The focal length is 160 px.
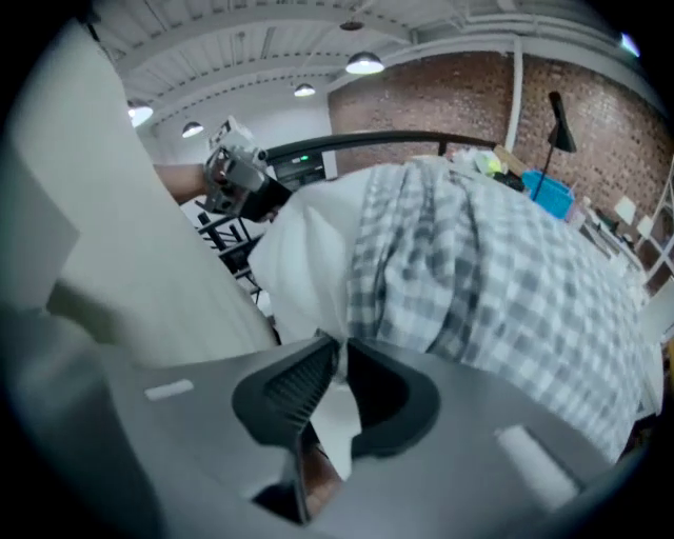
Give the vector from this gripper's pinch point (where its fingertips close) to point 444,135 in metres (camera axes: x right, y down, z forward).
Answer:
(0.864, -1.083, 0.827)

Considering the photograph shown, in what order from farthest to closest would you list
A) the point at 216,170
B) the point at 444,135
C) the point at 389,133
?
the point at 444,135 → the point at 389,133 → the point at 216,170

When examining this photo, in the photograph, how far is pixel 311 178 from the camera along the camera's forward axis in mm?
5876

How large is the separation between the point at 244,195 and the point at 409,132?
1122mm

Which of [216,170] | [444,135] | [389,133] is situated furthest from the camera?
[444,135]

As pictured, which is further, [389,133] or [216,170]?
[389,133]

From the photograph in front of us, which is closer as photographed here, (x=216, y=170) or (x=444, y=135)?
(x=216, y=170)

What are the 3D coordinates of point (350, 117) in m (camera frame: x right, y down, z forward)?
(0.342, -4.503, 3.906)

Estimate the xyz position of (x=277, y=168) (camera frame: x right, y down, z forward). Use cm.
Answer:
(-224.3, -340.1, 508.8)

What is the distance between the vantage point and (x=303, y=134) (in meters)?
4.591

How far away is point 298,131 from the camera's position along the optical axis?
174.65 inches

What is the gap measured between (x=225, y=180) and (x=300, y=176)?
253.82 inches

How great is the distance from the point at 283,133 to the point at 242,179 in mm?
6073

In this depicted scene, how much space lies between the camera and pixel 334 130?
16.092 ft

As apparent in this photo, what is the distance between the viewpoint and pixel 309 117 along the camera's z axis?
4.287 meters

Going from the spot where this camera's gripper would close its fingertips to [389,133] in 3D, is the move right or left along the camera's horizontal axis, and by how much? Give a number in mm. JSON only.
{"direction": "right", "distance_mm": 304}

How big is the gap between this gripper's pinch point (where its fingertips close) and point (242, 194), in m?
0.259

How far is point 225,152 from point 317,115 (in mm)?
6539

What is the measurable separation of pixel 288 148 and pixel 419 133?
0.903 m

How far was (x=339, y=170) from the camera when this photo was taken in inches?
236.21

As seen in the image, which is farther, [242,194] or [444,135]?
[444,135]

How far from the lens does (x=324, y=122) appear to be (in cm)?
463.9

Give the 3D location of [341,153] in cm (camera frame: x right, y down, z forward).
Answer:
(9.8, -409.8, 527.7)

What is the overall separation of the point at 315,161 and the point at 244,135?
6.543 metres

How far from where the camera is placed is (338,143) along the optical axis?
70.0 cm

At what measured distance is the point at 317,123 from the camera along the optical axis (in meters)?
4.557
